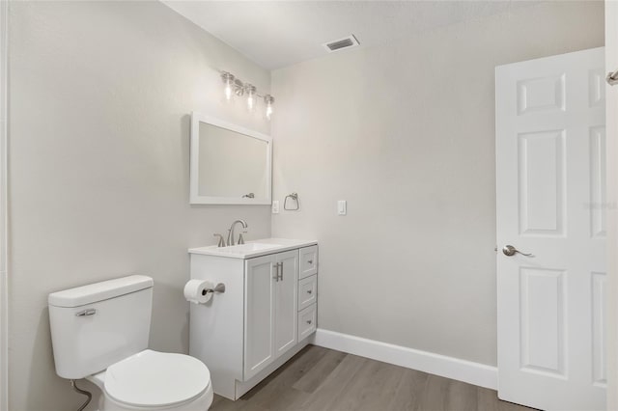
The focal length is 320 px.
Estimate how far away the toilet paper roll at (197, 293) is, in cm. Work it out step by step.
Edges: (183, 292), (213, 292)
Actual size ~ 17.8 cm
Size in pixels = 213 - 183 = 30 px
Distance from the camera = focal length * actual size / size in pixels = 320 * 17.8 / 30 = 189.9 cm
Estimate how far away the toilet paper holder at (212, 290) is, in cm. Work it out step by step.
Edges: (201, 291), (225, 288)
Actual size ~ 14.6 cm
Size in pixels = sqrt((225 - 201)**2 + (291 - 288)**2) = 24 px
Distance from the camera = focal length * actual size / size in pixels = 320 * 14.6 / 24 = 194.7 cm
